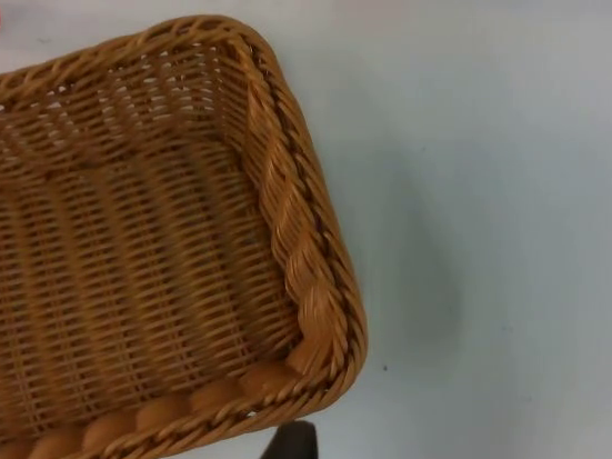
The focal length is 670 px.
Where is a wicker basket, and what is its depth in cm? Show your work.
Pixel: (178, 310)
Edges: (68, 56), (190, 447)
Span in the image = √((190 - 68)² + (447 - 56)²) = 410 px
Real span ≈ 19.2 cm
Depth = focal length · real span / span in the image = 670 · 19.2 / 410 = 31.4 cm
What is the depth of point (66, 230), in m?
0.354
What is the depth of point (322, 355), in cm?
29.3
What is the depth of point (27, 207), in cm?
35.7
